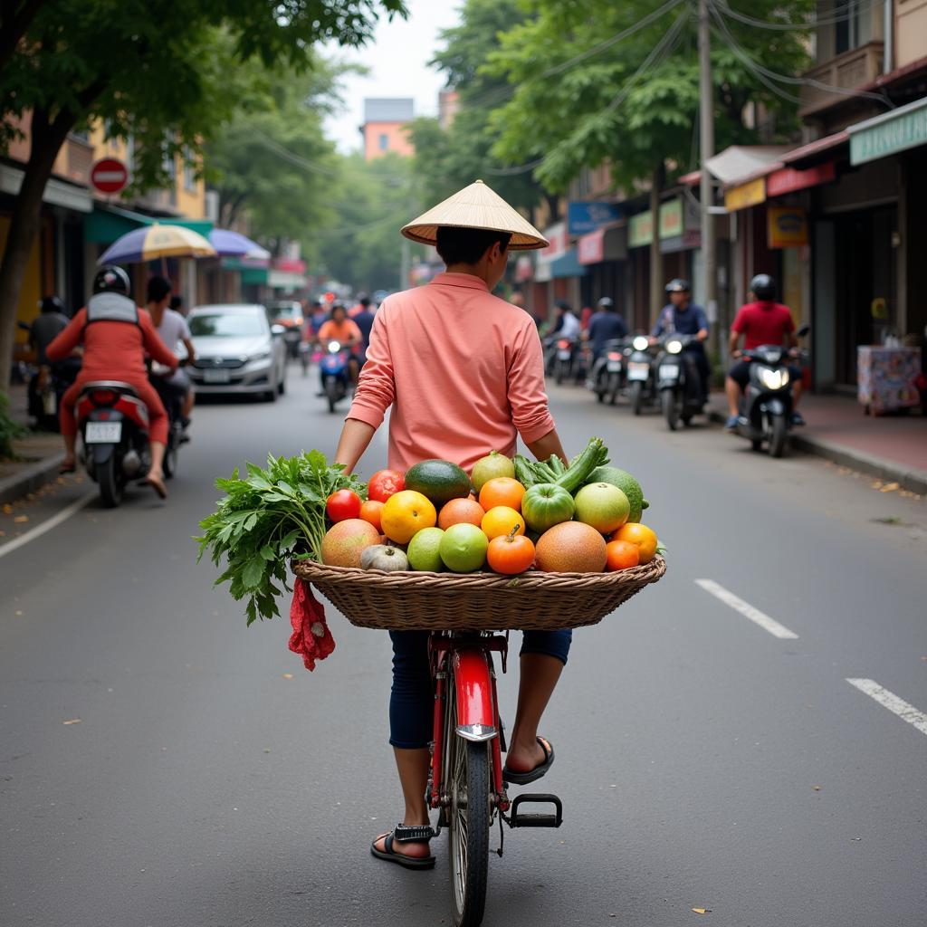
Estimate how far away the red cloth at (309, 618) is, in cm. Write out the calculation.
Opposite edges: (295, 578), (320, 660)
Real size ≈ 23.2 cm
Size in pixels = sqrt((320 - 295)^2 + (660 - 578)^2) = 86 px
Focal length ≈ 1480 px
Distance = focal length * real size / size in pixels = 1480 * 23.2 / 86 = 399.3 cm
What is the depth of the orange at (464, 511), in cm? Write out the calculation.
Opposite edges: (438, 515), (485, 512)
Real size ≈ 12.0 cm
Size in pixels = sqrt((485 - 438)^2 + (515 - 512)^2) = 47 px
Distance = focal length * real size / size in pixels = 1480 * 12.0 / 47 = 377.9 cm
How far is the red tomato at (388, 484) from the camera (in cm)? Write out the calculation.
Opposite edges: (367, 486), (404, 486)
Real size ≈ 10.1 cm
Size in pixels = 404 - 367 = 37 px
Distance = focal length * real size / size in pixels = 1480 * 10.1 / 37 = 404.0 cm
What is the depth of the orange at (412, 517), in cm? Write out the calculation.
Opposite edges: (383, 532), (430, 501)
Real size ≈ 14.4 cm
Size in pixels = sqrt((430 - 383)^2 + (532 - 501)^2) = 56 px
Distance = focal length * real size / size in pixels = 1480 * 14.4 / 56 = 380.6 cm
